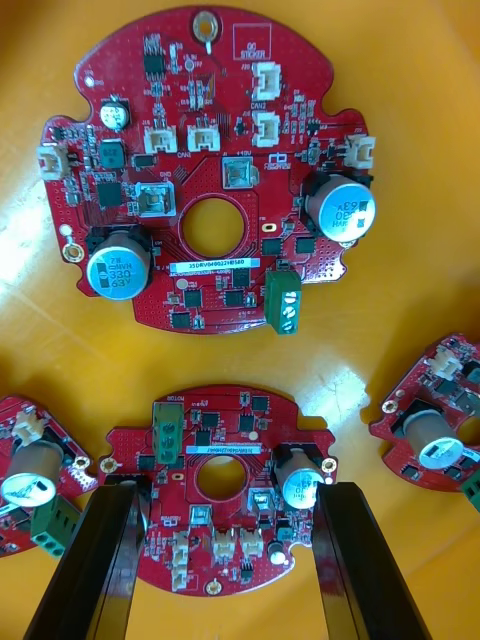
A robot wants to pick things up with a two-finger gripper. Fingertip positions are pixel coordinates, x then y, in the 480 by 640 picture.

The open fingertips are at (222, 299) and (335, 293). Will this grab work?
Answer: Yes

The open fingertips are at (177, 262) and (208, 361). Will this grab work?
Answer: No

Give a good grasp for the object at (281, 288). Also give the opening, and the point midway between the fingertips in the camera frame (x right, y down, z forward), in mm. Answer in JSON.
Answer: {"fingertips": [[231, 297], [325, 296]], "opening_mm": 31, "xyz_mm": [16, -4, 126]}

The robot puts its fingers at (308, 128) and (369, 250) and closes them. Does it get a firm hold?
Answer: Yes

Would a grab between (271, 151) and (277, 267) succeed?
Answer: No

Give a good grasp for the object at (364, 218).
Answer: [[328, 139], [334, 255]]

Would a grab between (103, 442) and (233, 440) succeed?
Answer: Yes

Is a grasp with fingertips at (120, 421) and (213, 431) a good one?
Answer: Yes

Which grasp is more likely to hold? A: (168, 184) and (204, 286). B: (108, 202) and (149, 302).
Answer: B

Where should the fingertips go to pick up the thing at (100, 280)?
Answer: [[48, 228], [184, 280]]

